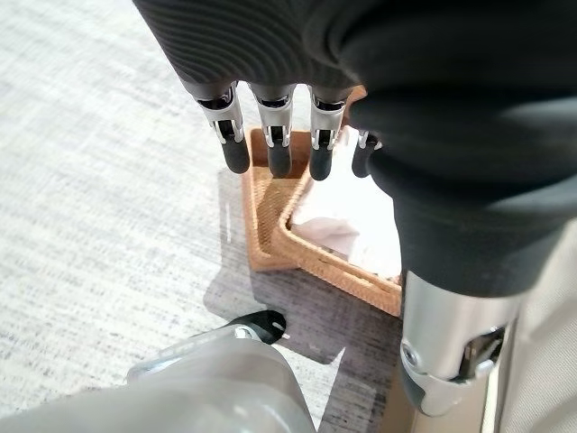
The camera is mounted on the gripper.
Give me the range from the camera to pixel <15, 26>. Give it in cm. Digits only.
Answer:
63.1
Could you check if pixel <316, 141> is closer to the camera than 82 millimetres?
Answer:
No
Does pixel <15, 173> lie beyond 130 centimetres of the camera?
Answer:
No
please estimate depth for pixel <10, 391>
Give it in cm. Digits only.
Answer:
43.0
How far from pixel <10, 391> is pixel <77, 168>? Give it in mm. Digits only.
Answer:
406
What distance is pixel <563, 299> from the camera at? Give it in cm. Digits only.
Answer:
36.4
